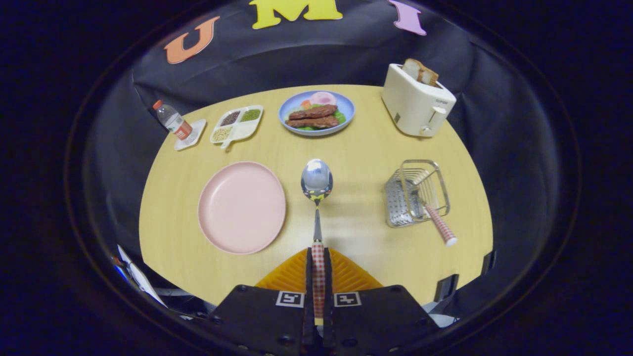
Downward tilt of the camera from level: 65 deg
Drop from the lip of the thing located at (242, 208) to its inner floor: 23 millimeters
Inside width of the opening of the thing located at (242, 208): 201 millimeters
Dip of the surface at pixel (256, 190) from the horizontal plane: 5 deg
